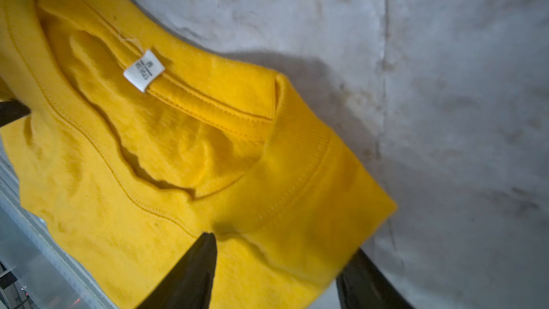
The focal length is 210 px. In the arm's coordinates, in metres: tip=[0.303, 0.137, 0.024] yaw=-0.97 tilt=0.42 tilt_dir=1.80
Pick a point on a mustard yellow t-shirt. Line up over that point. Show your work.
Mustard yellow t-shirt: at (211, 152)
Where the gripper would land: (285, 224)
Error right in the picture: about -0.031 m
Error up in the picture: about 0.038 m
Picture right, in the arm's axes = (cos(yaw), sin(yaw)) = (cos(-0.97), sin(-0.97)) = (0.565, -0.825)
Picture up, in the arm's axes = (-sin(yaw), cos(yaw)) = (0.825, 0.565)
Move = error right * picture right + error up * picture up = -0.031 * (0.565, -0.825) + 0.038 * (0.825, 0.565) = (0.014, 0.047) m
Target = tip + move = (0.303, 0.137) + (0.014, 0.047) = (0.317, 0.184) m
Distance to move = sqrt(0.014^2 + 0.047^2) = 0.049 m
Already lined up (within 0.02 m)? 0.049 >= 0.02, so no
